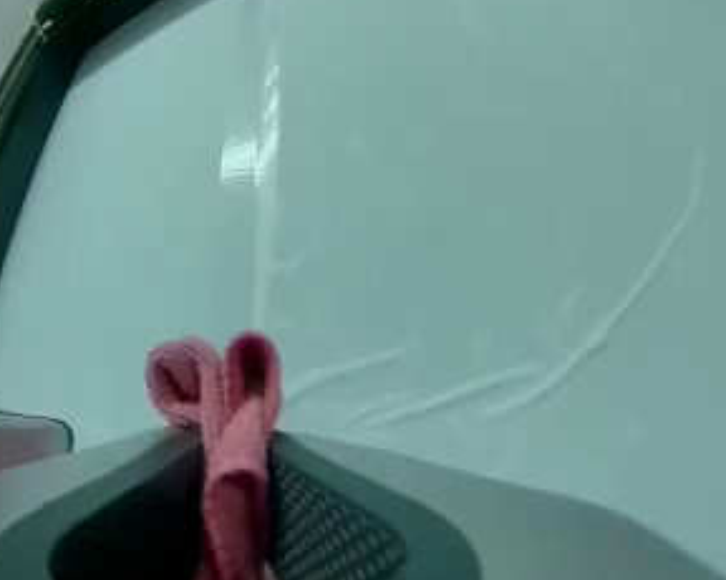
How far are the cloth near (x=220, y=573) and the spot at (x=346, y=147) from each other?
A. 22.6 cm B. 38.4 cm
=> A.
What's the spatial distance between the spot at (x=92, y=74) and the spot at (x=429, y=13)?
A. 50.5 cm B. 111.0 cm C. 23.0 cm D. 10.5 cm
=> A.
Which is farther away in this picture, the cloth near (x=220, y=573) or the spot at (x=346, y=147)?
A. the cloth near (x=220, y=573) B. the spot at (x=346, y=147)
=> B.
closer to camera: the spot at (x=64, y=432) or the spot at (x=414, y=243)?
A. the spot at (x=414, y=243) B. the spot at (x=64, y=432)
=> B.
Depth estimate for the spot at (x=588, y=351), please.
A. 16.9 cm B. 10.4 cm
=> A.
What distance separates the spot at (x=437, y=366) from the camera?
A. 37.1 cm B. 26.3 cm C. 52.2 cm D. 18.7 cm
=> D.
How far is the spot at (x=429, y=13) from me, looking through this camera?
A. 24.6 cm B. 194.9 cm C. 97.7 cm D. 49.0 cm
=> A.
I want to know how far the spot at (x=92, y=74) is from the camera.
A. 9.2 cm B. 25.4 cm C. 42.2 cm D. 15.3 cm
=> C.
